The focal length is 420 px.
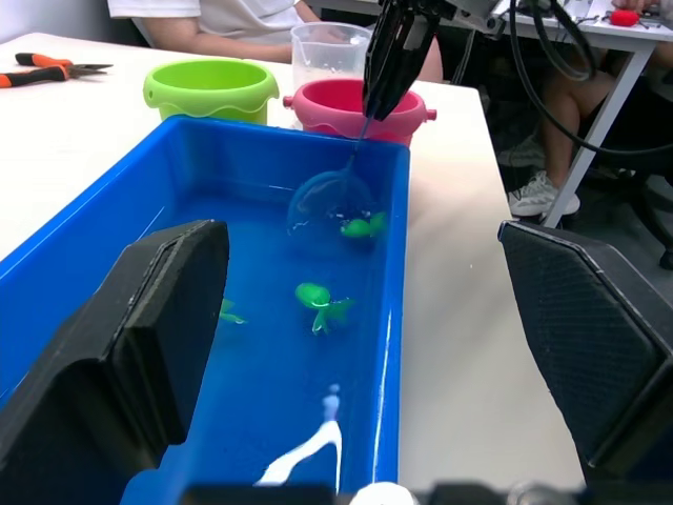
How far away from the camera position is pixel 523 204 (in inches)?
58.15

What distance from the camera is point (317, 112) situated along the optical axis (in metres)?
0.307

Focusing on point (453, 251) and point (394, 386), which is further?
point (453, 251)

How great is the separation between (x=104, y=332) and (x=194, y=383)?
0.022 m

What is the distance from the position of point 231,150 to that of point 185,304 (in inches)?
11.03

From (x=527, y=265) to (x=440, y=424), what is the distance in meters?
0.158

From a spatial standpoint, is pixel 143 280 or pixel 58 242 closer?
pixel 143 280

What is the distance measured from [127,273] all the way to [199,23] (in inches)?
36.24

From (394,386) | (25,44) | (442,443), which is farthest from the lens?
(25,44)

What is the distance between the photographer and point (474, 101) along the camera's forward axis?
0.618 m

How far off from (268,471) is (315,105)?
24.4cm

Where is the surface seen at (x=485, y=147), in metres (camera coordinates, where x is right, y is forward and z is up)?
(0.185, 0.498, 0.129)

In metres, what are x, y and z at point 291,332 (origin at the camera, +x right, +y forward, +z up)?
(-0.024, 0.239, -0.046)

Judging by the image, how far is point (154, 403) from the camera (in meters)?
0.063

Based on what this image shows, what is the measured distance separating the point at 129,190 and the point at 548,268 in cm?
26.3

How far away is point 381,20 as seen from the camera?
0.279 m

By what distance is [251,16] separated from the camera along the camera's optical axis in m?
0.832

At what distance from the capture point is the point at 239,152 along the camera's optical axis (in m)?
0.327

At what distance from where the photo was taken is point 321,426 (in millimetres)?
203

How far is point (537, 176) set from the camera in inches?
57.76

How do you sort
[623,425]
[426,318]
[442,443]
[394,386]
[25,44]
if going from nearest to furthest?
[623,425], [394,386], [442,443], [426,318], [25,44]

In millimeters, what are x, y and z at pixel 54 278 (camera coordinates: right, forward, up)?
(-147, 214, -13)
